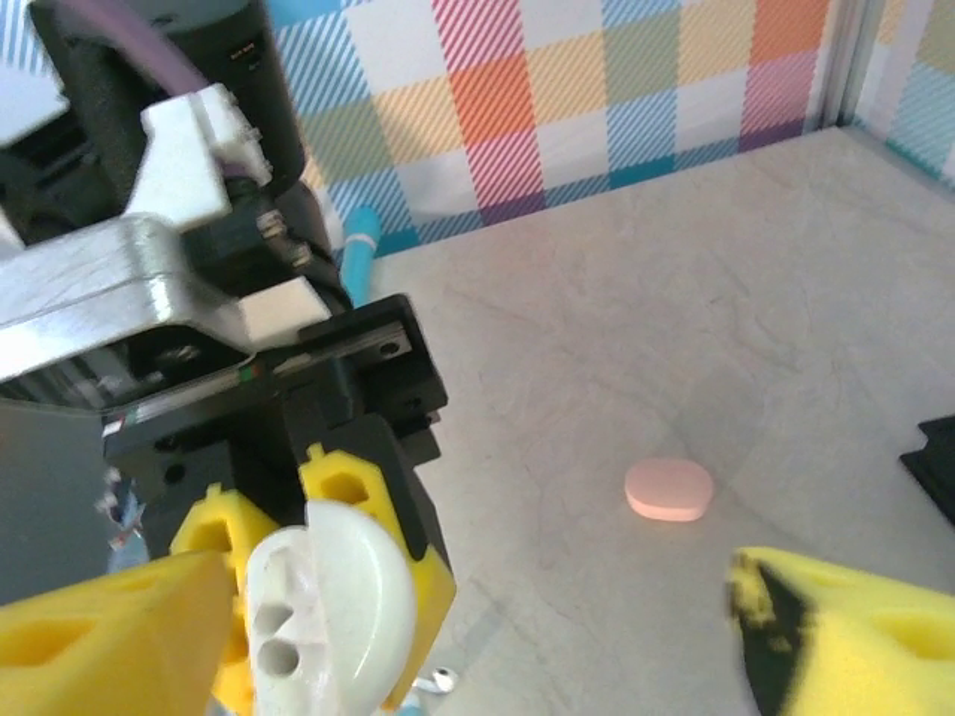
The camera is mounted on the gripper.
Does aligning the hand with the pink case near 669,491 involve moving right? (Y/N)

Y.

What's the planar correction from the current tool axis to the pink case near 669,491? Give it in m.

0.135 to the right, then 0.189 down

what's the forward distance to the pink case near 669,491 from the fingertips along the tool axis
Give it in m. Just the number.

0.257

